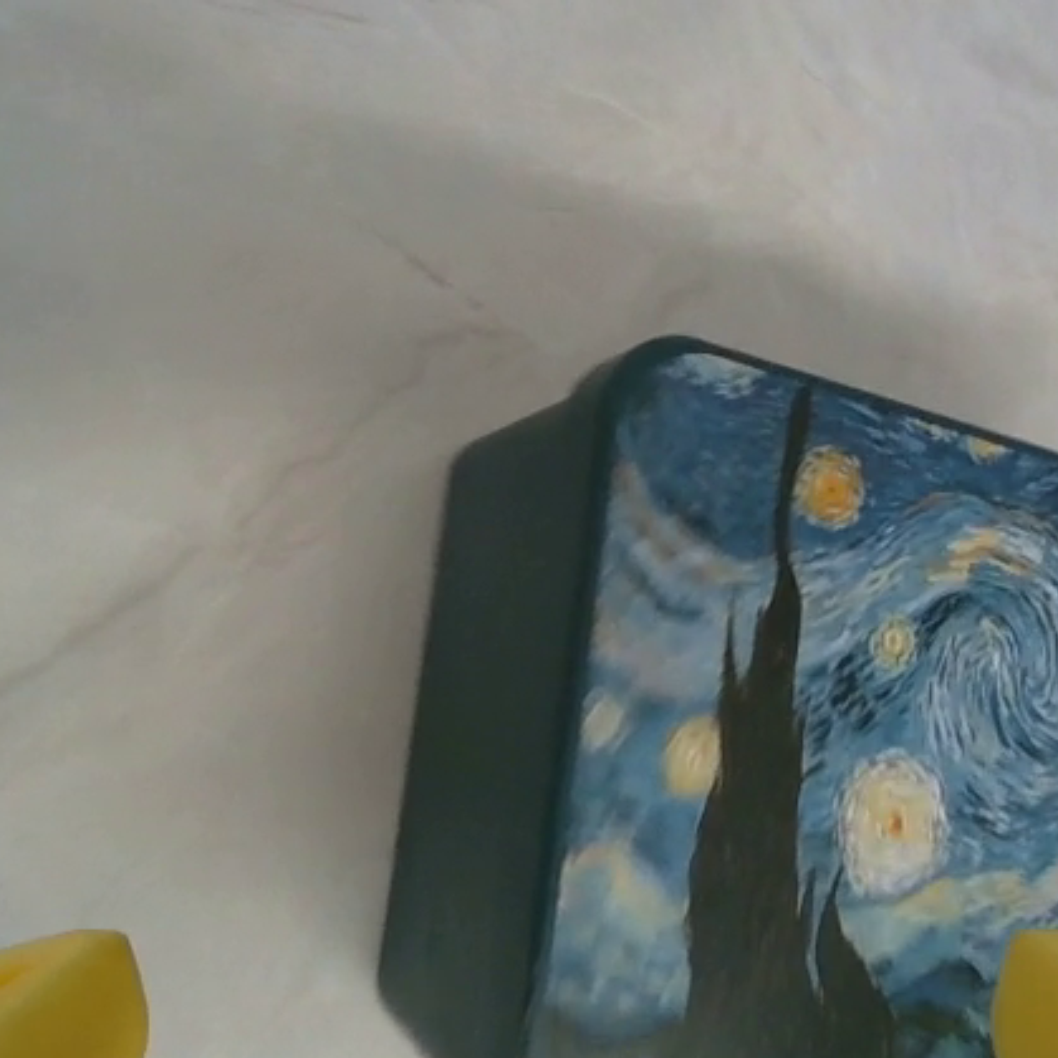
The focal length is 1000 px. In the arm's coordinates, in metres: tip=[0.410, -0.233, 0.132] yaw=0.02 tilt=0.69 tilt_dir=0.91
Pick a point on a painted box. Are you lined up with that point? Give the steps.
Painted box: at (824, 688)
Spot straight below the gripper: (300, 824)
Offset right in the image ~ 0.063 m
Offset up in the image ~ 0.027 m
Image right, in the arm's axes = (cos(yaw), sin(yaw)) = (cos(0.02), sin(0.02)) = (1.000, 0.020)
Image up, in the arm's axes = (-sin(yaw), cos(yaw)) = (-0.020, 1.000)
Move = offset right * image right + offset up * image up = 0.063 * (1.000, 0.020) + 0.027 * (-0.020, 1.000) = (0.062, 0.028) m
Target = tip + move = (0.410, -0.233) + (0.062, 0.028) = (0.472, -0.205) m
Distance to move = sqrt(0.062**2 + 0.028**2) = 0.068 m
Lined up (within 0.02 m)? 0.068 >= 0.02, so no
